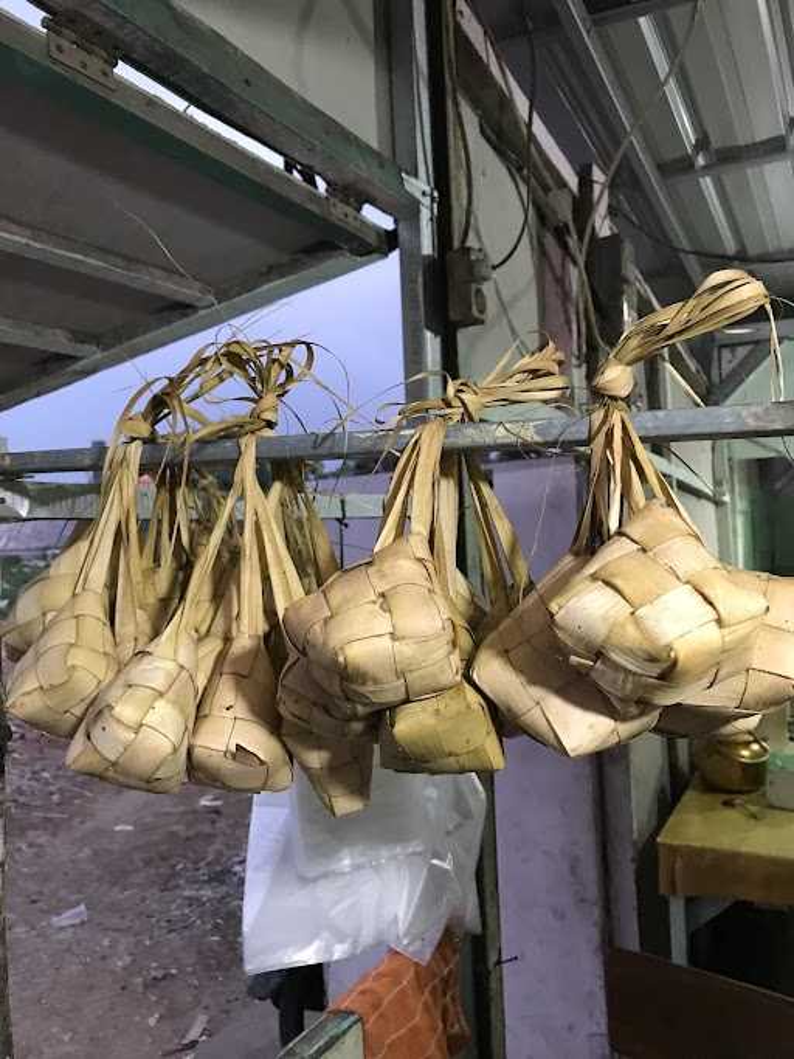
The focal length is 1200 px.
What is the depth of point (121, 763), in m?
0.72
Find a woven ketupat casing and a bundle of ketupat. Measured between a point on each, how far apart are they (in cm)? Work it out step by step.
Woven ketupat casing: at (655, 611), depth ~ 61.5 cm
Bundle of ketupat: at (628, 577), depth ~ 62.7 cm
Difference in the image plane ~ 2.0 cm
Depth difference = 62.7 - 61.5 = 1.2 cm
Straight-line distance = sqrt(difference in the image plane**2 + depth difference**2) = sqrt(2.0**2 + 1.2**2) = 2.3 cm
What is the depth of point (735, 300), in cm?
67.5
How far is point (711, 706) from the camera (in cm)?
67.2
